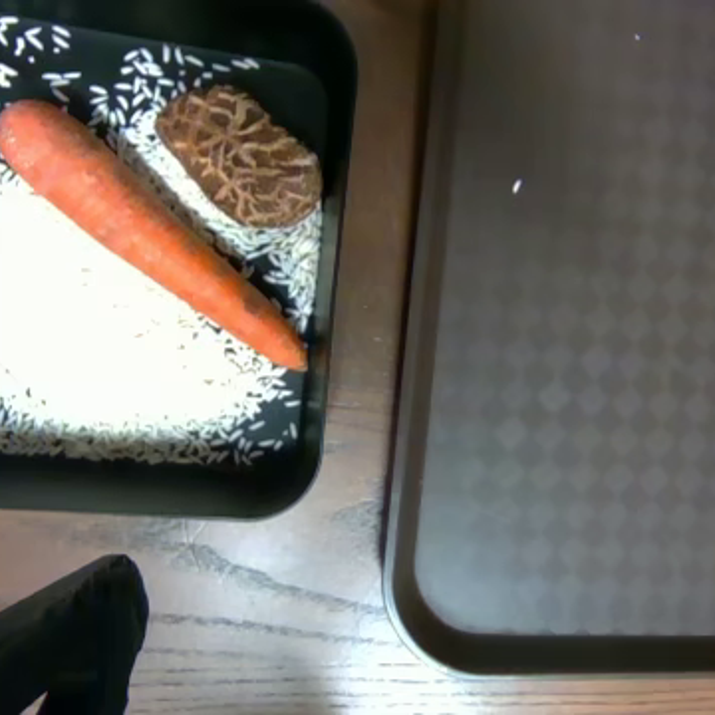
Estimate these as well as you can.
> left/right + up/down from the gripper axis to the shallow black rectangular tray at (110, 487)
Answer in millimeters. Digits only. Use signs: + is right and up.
(-134, -85)
